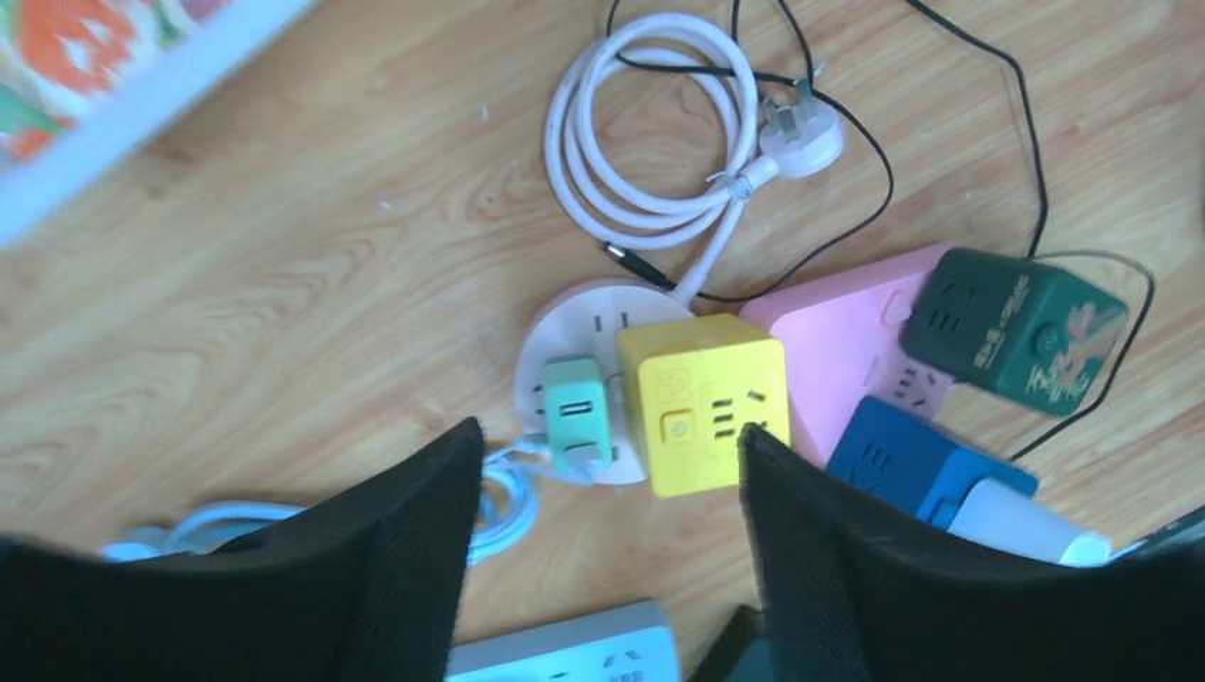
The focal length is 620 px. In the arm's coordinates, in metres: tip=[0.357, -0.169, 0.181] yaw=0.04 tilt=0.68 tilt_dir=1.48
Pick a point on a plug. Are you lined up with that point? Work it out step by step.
Plug: pixel (800, 138)
Spot straight below the gripper: (583, 326)
Gap right in the image ≈ 0.098 m
Gap up in the image ≈ 0.087 m
Image right, in the arm's axes = (cos(yaw), sin(yaw)) = (cos(0.04), sin(0.04)) = (0.999, 0.040)
Image up, in the arm's axes = (-sin(yaw), cos(yaw)) = (-0.040, 0.999)
Move = gap right × image right + gap up × image up = 0.098 × (0.999, 0.040) + 0.087 × (-0.040, 0.999) = (0.094, 0.091) m
New position = tip + move = (0.357, -0.169) + (0.094, 0.091) = (0.451, -0.078) m
Length of the move = √(0.094² + 0.091²) = 0.131 m
Lined up (within 0.02 m)? 0.131 ≥ 0.02, so no
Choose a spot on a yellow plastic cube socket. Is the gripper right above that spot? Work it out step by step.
Yellow plastic cube socket: pixel (705, 363)
Spot straight below the gripper: (583, 326)
Gap right in the image ≈ 0.044 m
Gap up in the image ≈ -0.004 m
Image right, in the arm's axes = (cos(yaw), sin(yaw)) = (cos(0.04), sin(0.04)) = (0.999, 0.040)
Image up, in the arm's axes = (-sin(yaw), cos(yaw)) = (-0.040, 0.999)
Move = gap right × image right + gap up × image up = 0.044 × (0.999, 0.040) + (-0.004) × (-0.040, 0.999) = (0.044, -0.002) m
New position = tip + move = (0.357, -0.169) + (0.044, -0.002) = (0.401, -0.171) m
Length of the move = √(0.044² + (-0.002)²) = 0.044 m
Lined up (within 0.02 m)? 0.044 ≥ 0.02, so no
